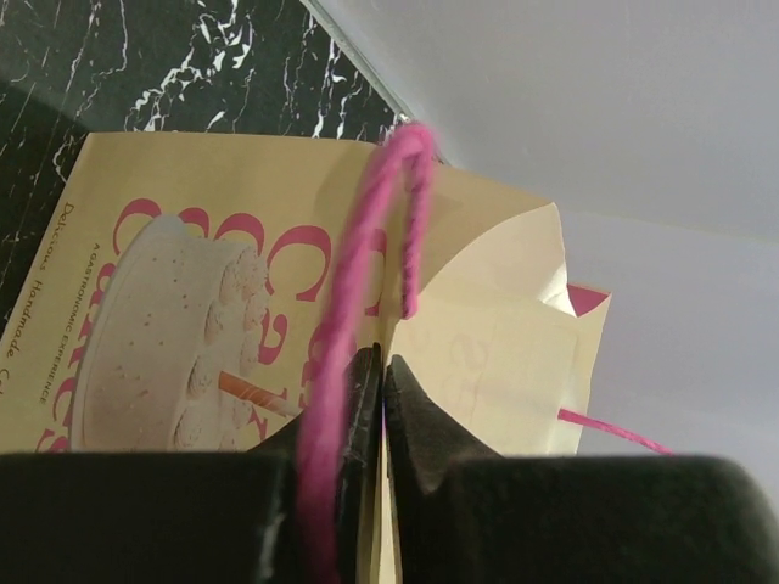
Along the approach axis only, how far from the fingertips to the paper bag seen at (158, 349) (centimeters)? 2.4
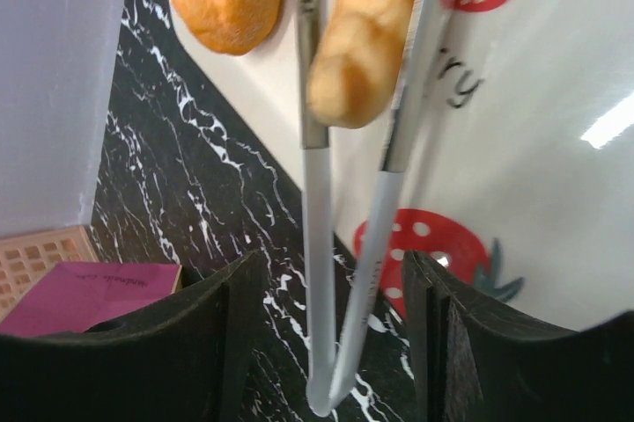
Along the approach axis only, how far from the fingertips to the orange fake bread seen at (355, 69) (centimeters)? 3.6
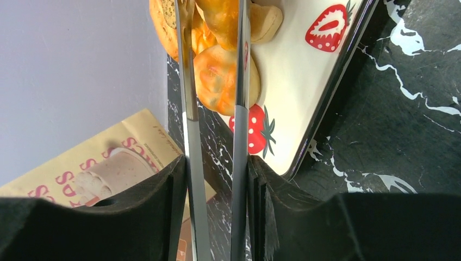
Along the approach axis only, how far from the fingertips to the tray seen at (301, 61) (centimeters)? 8.6
